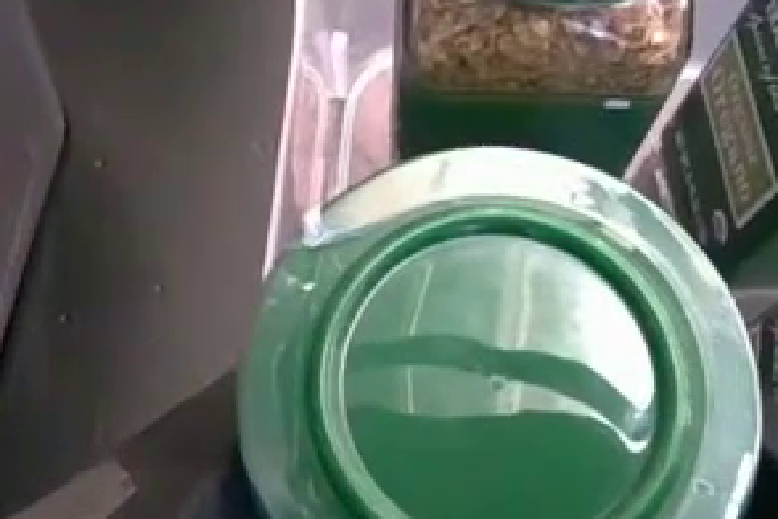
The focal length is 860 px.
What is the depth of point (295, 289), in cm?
7.7
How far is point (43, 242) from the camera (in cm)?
21.4
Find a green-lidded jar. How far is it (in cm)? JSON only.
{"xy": [501, 427], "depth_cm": 7.1}
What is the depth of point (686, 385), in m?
0.072
